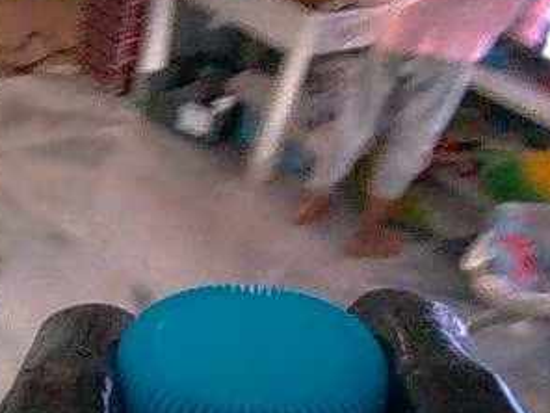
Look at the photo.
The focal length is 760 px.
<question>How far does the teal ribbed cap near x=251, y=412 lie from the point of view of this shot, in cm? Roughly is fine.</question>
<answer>About 7cm</answer>
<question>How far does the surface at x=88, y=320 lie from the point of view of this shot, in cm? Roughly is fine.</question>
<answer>About 9cm</answer>
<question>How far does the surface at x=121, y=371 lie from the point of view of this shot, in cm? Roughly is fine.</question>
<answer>About 8cm</answer>
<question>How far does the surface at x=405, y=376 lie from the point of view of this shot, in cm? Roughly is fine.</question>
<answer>About 8cm</answer>
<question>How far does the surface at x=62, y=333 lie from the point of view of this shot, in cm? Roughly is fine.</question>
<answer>About 8cm</answer>
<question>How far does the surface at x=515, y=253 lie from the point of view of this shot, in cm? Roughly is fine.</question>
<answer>About 138cm</answer>
